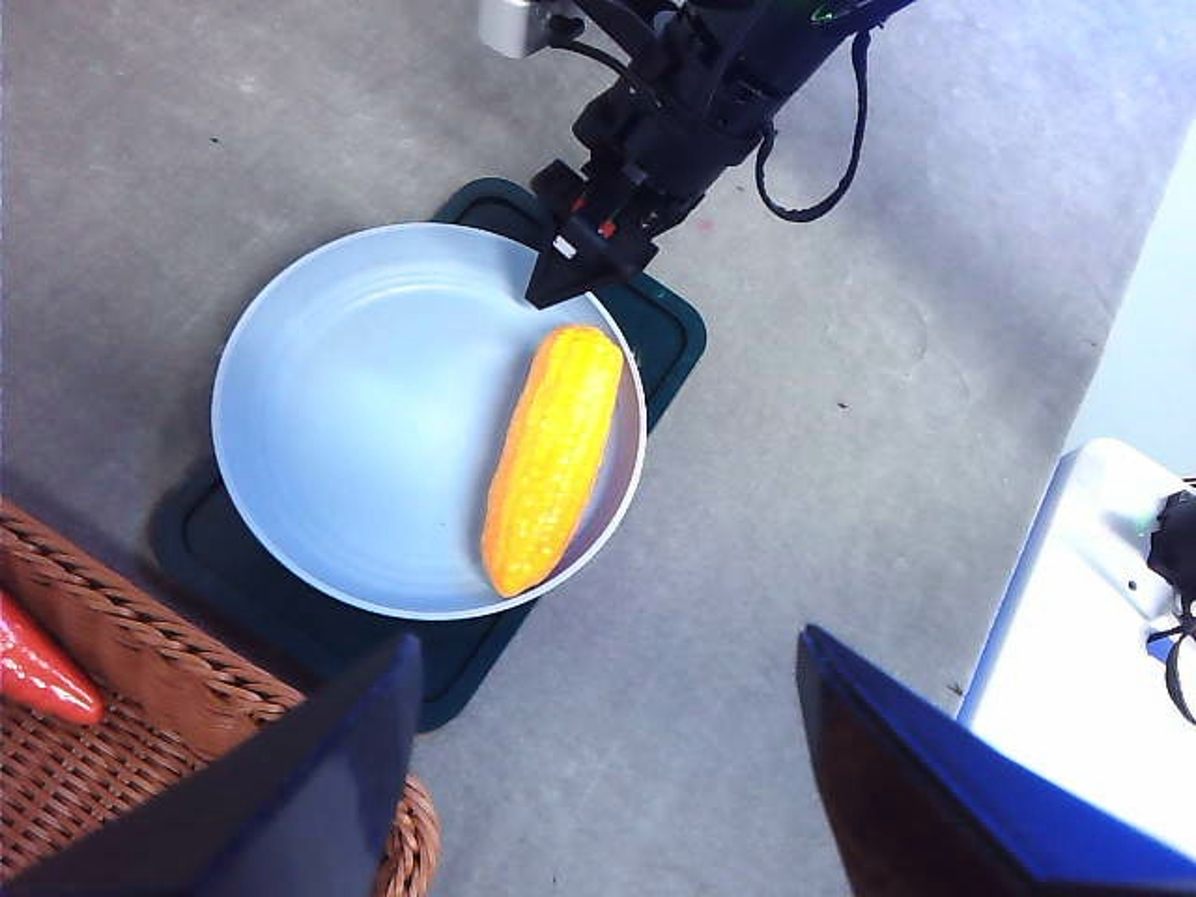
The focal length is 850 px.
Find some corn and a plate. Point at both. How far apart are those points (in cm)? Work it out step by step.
Corn: pixel (552, 456), depth ≈ 39.8 cm
Plate: pixel (357, 421), depth ≈ 42.8 cm
Gap across the image ≈ 10.1 cm
Depth gap = 42.8 - 39.8 = 3.0 cm
Total distance = √(gap across the image² + depth gap²) = √(10.1² + 3.0²) = 10.5 cm
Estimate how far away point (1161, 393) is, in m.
0.546
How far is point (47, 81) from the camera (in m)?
0.462
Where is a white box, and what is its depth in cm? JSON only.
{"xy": [1094, 636], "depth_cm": 47.1}
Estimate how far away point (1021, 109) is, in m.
0.608
